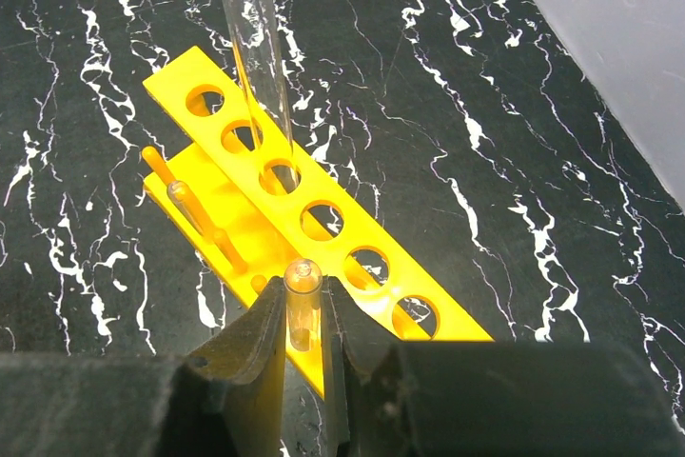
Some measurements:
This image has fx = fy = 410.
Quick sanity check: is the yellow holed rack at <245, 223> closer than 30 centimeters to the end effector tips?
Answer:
yes
